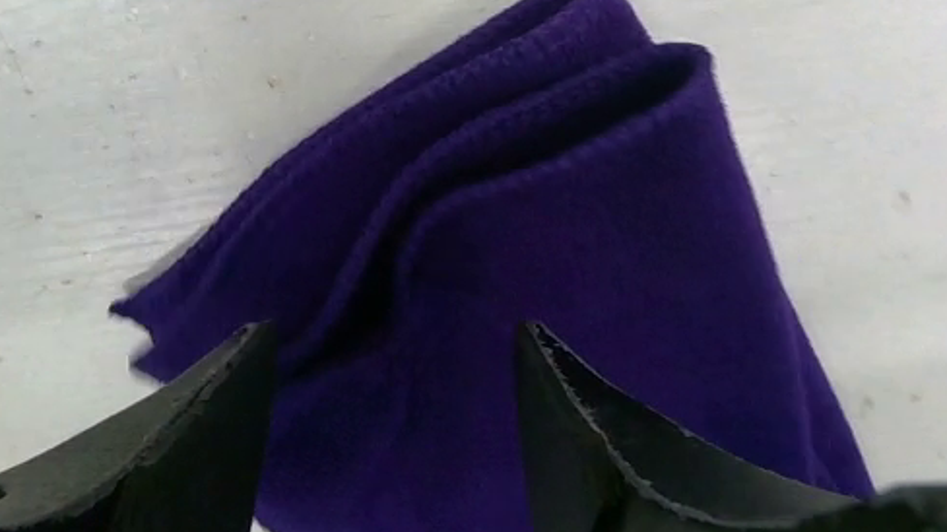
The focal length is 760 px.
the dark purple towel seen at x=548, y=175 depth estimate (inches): 7
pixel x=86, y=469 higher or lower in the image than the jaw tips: lower
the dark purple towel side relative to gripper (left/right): right
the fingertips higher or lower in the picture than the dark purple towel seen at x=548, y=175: lower
